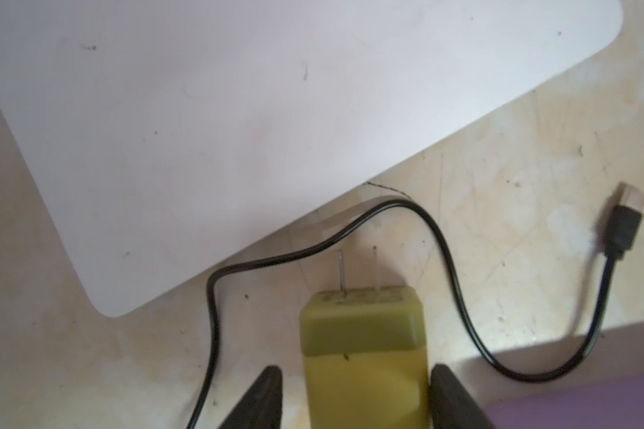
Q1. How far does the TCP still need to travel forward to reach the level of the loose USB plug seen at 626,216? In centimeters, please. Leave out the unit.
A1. 3.2

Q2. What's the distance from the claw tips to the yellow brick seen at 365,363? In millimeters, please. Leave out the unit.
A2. 11

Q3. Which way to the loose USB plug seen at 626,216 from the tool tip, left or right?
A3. right

